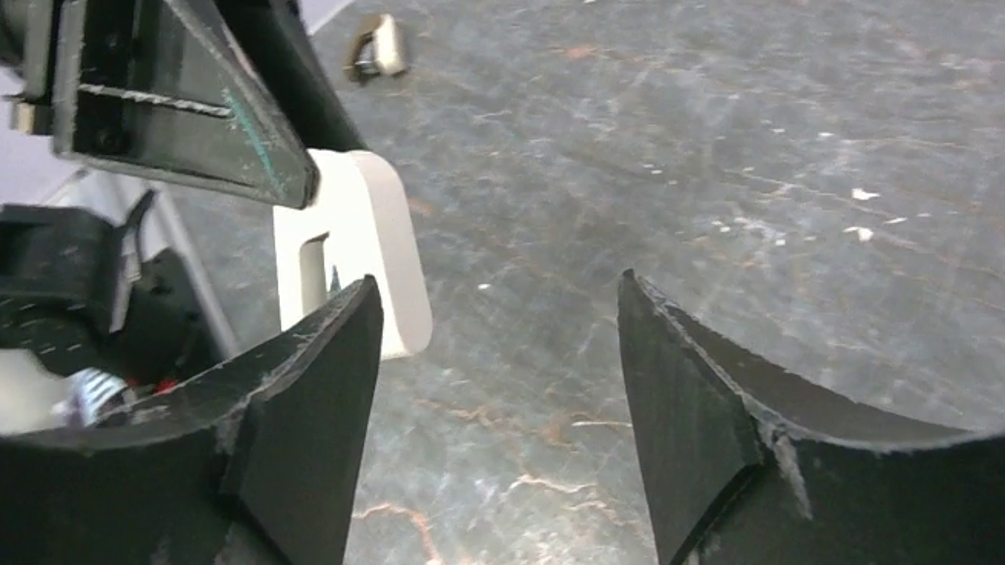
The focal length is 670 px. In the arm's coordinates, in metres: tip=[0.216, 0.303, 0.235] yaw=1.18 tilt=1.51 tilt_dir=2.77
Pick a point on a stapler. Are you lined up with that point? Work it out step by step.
Stapler: at (357, 247)
Where the gripper would land if it went straight down: (668, 499)
Offset right in the image ≈ -0.048 m
Offset up in the image ≈ 0.031 m
Image right, in the arm's axes = (cos(yaw), sin(yaw)) = (cos(1.18), sin(1.18)) = (0.381, 0.925)
Image up, in the arm's axes = (-sin(yaw), cos(yaw)) = (-0.925, 0.381)
Move = offset right × image right + offset up × image up = -0.048 × (0.381, 0.925) + 0.031 × (-0.925, 0.381) = (-0.047, -0.033) m
Goal = tip + move = (0.216, 0.303) + (-0.047, -0.033) = (0.169, 0.270) m
Distance to move = √((-0.047)² + (-0.033)²) = 0.057 m
Lined up (within 0.02 m)? 0.057 ≥ 0.02, so no
